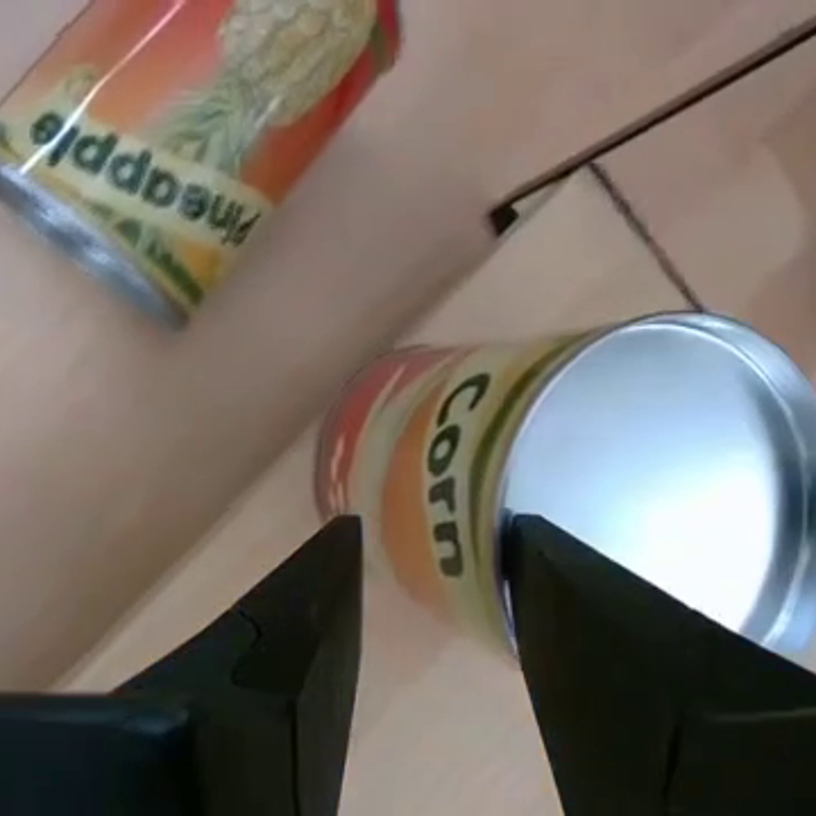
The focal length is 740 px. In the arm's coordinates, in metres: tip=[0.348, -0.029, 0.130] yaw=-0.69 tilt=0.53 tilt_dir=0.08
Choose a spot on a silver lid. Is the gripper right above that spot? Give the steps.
Silver lid: at (672, 454)
Where the gripper would land: (274, 491)
Error right in the picture ~ 0.042 m
Error up in the picture ~ 0.012 m
Picture right, in the arm's axes = (cos(yaw), sin(yaw)) = (cos(-0.69), sin(-0.69)) = (0.771, -0.637)
Picture up, in the arm's axes = (-sin(yaw), cos(yaw)) = (0.637, 0.771)
Move = error right * picture right + error up * picture up = 0.042 * (0.771, -0.637) + 0.012 * (0.637, 0.771) = (0.040, -0.018) m
Target = tip + move = (0.348, -0.029) + (0.040, -0.018) = (0.388, -0.047) m
Distance to move = sqrt(0.040**2 + (-0.018)**2) = 0.044 m
Lined up (within 0.02 m)? 0.044 >= 0.02, so no
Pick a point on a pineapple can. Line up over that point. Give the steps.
Pineapple can: at (155, 137)
Where the gripper would land: (274, 491)
Error right in the picture ~ -0.033 m
Error up in the picture ~ 0.079 m
Picture right, in the arm's axes = (cos(yaw), sin(yaw)) = (cos(-0.69), sin(-0.69)) = (0.771, -0.637)
Picture up, in the arm's axes = (-sin(yaw), cos(yaw)) = (0.637, 0.771)
Move = error right * picture right + error up * picture up = -0.033 * (0.771, -0.637) + 0.079 * (0.637, 0.771) = (0.025, 0.082) m
Target = tip + move = (0.348, -0.029) + (0.025, 0.082) = (0.373, 0.053) m
Distance to move = sqrt(0.025**2 + 0.082**2) = 0.086 m
Lined up already (within 0.02 m)? 0.086 >= 0.02, so no
